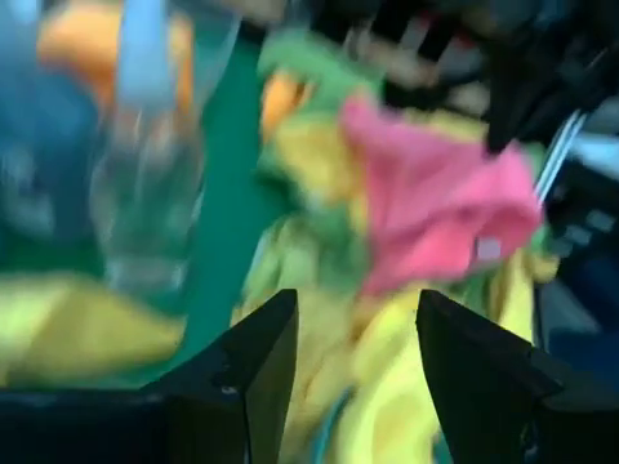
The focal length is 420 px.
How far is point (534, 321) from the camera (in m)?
0.481
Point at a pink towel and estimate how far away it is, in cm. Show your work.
Location: (454, 210)
Endpoints: (368, 194), (530, 172)
Span in pixels = √((530 - 368)² + (194 - 172)²) = 163 px
Physical span ≈ 15.3 cm
Distance = focal length × physical span / span in pixels = 420 × 15.3 / 163 = 39.4 cm
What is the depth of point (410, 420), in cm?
22.2
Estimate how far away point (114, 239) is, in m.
0.289
